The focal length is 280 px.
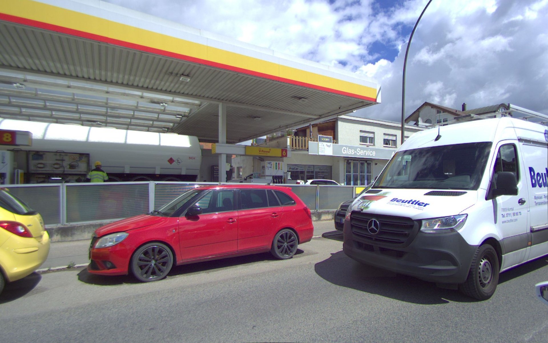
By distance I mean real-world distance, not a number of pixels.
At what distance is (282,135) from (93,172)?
14301 mm

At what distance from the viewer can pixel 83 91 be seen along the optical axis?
1269 centimetres

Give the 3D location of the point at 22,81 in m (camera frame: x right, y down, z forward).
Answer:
(-10.33, -3.61, 11.47)

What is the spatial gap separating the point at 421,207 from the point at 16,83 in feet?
49.6

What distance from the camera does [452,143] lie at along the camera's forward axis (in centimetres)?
487

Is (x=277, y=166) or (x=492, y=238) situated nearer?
(x=492, y=238)

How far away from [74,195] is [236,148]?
7585mm

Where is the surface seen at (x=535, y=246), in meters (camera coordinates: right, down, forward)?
(4.25, 1.15, 4.62)

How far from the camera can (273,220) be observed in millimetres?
5501

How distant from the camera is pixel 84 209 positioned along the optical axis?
23.6 feet

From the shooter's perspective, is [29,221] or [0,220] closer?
[0,220]

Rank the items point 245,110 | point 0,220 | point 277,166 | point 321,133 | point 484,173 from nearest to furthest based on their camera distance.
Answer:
point 0,220, point 484,173, point 277,166, point 245,110, point 321,133

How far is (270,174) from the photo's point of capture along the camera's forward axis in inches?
584

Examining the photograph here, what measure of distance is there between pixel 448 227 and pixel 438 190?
0.59 m

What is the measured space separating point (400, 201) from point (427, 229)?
568 mm

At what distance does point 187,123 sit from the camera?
19.9 m

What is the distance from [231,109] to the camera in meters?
15.9

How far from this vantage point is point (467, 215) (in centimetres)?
370

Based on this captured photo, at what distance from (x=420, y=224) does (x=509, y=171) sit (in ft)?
5.16

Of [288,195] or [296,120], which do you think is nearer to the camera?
[288,195]

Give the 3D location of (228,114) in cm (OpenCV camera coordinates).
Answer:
(-287, -342, 1686)

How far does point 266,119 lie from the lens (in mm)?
18483

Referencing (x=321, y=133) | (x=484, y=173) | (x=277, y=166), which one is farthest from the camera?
(x=321, y=133)
